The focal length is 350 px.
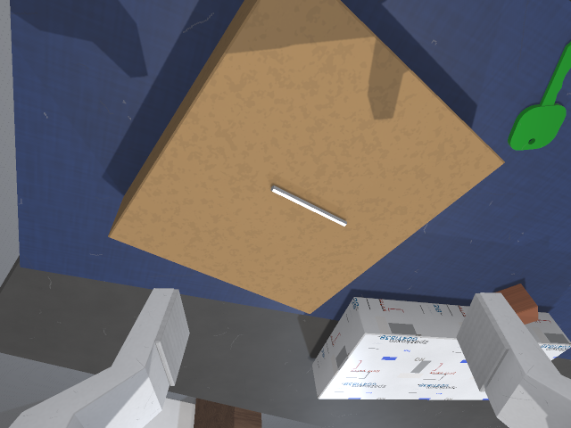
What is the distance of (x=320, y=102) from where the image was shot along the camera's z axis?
144 millimetres

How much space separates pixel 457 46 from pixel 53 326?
335 millimetres

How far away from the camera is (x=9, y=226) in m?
1.198

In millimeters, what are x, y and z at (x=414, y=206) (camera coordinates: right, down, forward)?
(68, -4, 186)

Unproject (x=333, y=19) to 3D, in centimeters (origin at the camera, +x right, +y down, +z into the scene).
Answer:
(1.7, -6.8, 12.4)

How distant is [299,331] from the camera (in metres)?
0.324

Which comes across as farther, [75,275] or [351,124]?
[75,275]

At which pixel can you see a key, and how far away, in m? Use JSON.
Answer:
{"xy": [542, 114], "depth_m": 0.194}

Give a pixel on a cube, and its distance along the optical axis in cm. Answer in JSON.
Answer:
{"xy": [521, 303], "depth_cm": 29.3}

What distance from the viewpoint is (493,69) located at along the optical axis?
178 millimetres

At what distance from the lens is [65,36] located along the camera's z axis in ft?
0.490

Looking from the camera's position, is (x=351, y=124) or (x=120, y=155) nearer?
(x=351, y=124)

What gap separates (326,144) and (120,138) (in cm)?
10.6

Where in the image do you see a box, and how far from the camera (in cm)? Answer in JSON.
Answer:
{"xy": [303, 139], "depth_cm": 15.4}

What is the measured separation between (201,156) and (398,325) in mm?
211

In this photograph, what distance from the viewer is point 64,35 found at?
0.149 metres

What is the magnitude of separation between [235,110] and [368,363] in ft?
0.805

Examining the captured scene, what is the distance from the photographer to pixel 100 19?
5.77 inches

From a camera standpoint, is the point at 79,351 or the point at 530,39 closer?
the point at 530,39

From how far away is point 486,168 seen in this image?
174mm
